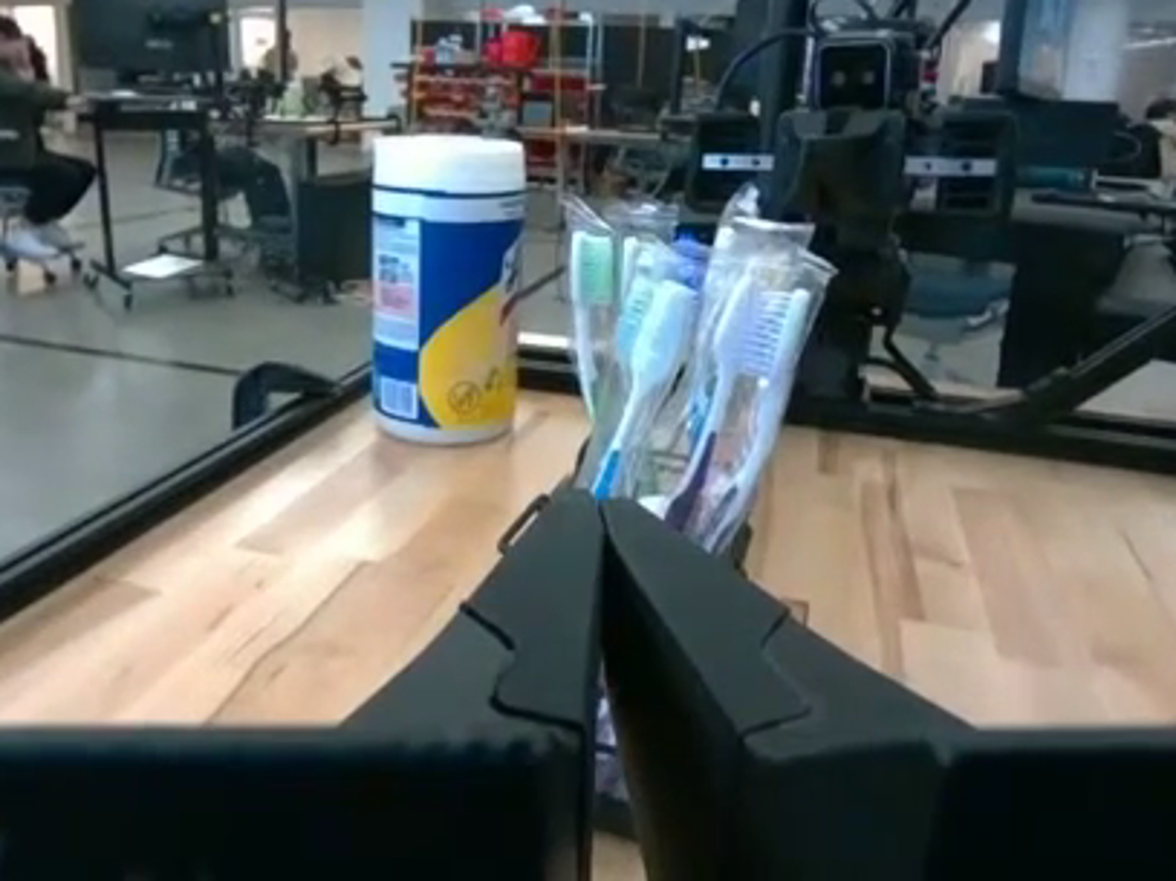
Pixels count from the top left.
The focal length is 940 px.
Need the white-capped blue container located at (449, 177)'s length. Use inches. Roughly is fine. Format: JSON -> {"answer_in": 9}
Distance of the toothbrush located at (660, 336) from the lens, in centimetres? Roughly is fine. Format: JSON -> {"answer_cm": 32}
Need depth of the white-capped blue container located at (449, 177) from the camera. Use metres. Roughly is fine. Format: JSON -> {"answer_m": 0.68}
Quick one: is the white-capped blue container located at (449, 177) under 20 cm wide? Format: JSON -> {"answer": true}
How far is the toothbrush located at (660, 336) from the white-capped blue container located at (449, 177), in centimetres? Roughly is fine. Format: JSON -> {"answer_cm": 39}
